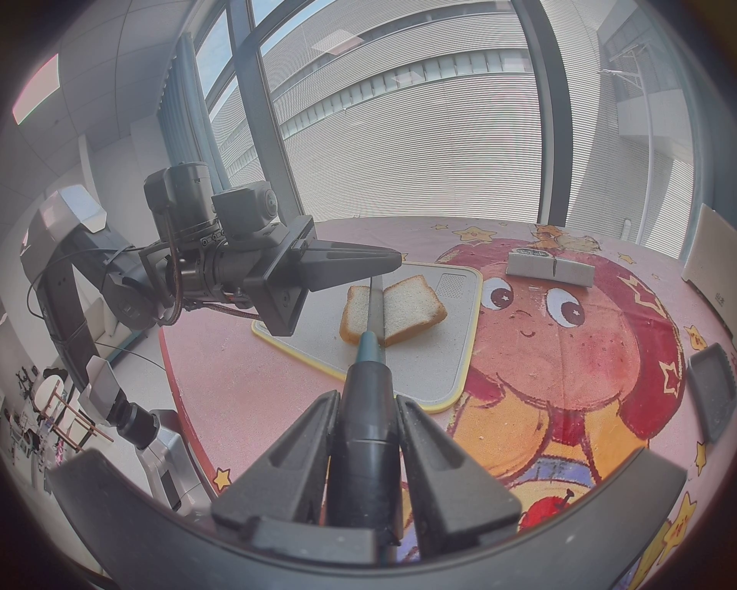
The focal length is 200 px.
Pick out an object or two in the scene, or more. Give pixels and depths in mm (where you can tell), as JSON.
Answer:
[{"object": "grey block", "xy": [549, 266], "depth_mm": 192}, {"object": "knife", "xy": [374, 303]}, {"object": "cutting board", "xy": [453, 338], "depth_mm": 167}]

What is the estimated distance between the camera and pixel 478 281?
0.225m

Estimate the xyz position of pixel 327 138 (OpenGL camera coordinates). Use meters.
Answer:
(-0.218, 0.857, -0.906)

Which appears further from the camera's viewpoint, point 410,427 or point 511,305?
point 511,305

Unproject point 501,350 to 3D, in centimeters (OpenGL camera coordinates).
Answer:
(11.5, -4.8, -14.9)

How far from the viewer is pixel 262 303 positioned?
4.38 inches

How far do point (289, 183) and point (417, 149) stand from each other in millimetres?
892

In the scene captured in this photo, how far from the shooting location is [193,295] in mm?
146

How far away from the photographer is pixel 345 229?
1.708 ft

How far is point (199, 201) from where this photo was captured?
11.7 centimetres

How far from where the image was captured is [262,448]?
0.390 ft

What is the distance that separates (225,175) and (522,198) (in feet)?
6.759

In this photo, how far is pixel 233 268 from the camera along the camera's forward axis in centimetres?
13.1

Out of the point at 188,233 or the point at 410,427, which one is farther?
the point at 188,233

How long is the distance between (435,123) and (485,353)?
2.956 feet

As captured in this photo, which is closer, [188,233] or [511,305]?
[188,233]

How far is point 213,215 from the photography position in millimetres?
132

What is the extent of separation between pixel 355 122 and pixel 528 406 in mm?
1156
